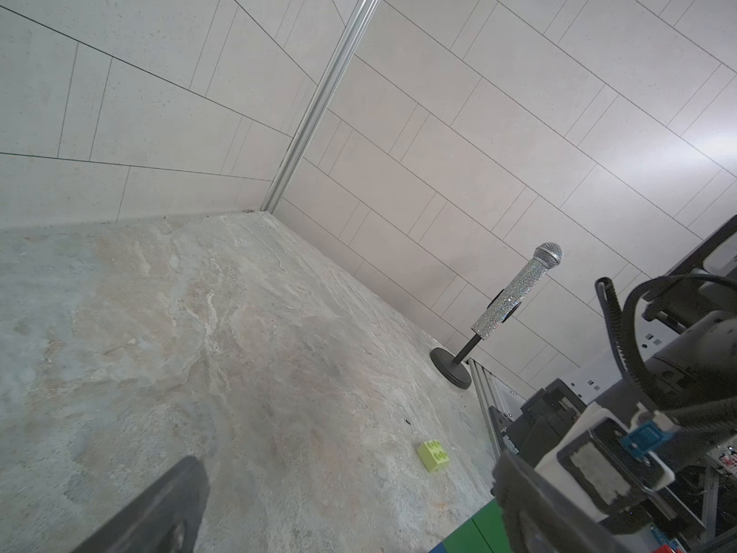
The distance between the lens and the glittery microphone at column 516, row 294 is 63.6 centimetres.
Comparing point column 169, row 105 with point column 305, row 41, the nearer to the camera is point column 169, row 105.
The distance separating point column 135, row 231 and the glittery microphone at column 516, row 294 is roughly 67.9 centimetres.
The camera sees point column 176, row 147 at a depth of 47.8 centimetres.
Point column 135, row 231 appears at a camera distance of 44.6 centimetres.
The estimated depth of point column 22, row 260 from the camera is 30.7 centimetres.
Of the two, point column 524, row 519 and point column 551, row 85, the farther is point column 551, row 85.
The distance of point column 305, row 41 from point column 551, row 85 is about 53.8 centimetres.
